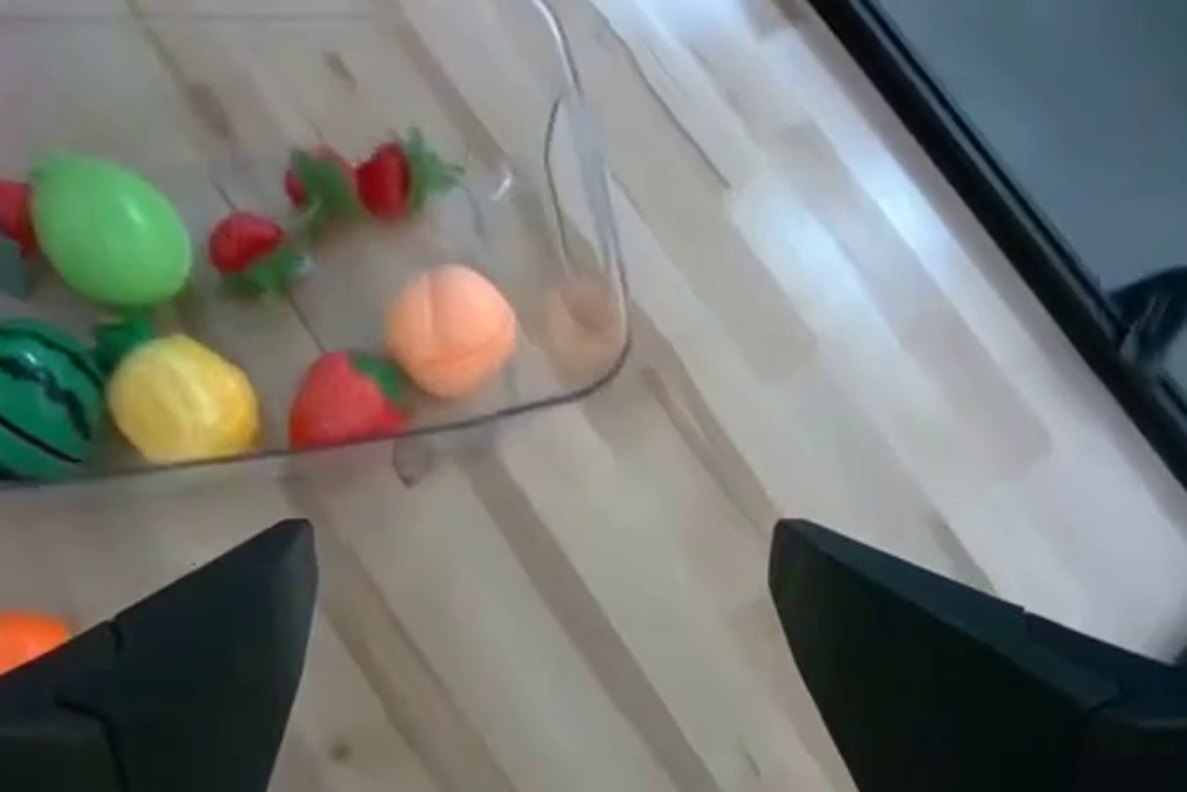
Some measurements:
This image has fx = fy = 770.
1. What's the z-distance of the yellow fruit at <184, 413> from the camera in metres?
Somewhere near 0.273 metres.
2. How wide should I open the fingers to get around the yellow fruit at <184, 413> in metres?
Looks like 0.053 metres.
